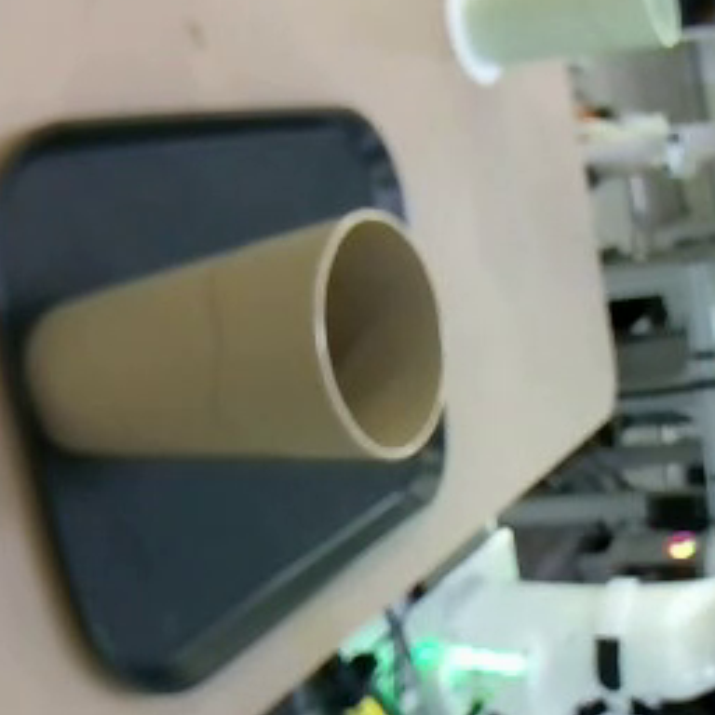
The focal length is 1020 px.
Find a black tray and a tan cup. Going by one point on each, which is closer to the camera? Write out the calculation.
Black tray: pixel (196, 559), depth ≈ 48.5 cm
Tan cup: pixel (236, 367), depth ≈ 32.9 cm
Depths: 32.9 < 48.5
Closer to the camera: tan cup
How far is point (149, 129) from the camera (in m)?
0.443
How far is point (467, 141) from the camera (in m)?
0.764
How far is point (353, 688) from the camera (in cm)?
81.1
